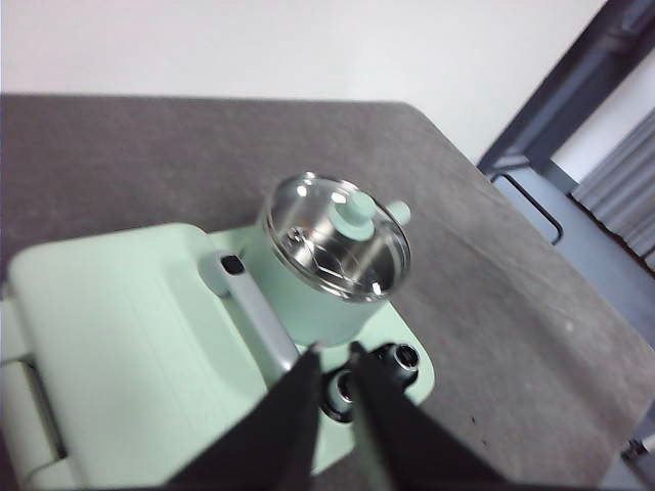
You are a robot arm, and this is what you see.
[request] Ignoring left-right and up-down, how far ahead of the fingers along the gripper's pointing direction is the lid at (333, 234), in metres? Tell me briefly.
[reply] Approximately 0.313 m.
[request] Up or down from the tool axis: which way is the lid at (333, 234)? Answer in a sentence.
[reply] In the gripper's frame, pointing straight at the lid at (333, 234) requires the gripper to move down.
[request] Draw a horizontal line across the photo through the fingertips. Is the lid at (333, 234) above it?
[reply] Yes.
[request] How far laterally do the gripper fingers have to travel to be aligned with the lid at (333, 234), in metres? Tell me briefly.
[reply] 0.003 m left to line up with the lid at (333, 234).
